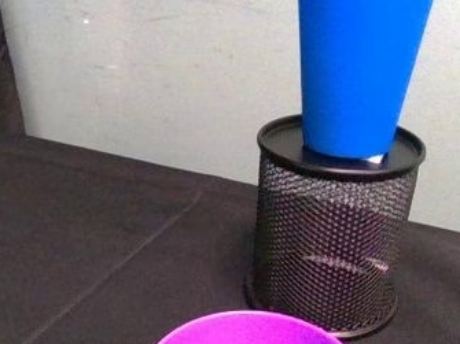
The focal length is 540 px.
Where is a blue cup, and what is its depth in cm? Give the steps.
Pixel: (360, 18)
Edge pixels: (300, 61), (413, 66)
Apparent span = sqrt((413 - 300)^2 + (66 - 61)^2) = 113 px
Physical span: about 5.0 cm
Depth = focal length * physical span / apparent span = 540 * 5.0 / 113 = 23.9 cm
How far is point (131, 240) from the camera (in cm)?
37.4
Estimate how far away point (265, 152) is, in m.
0.266
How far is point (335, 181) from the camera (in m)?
0.243
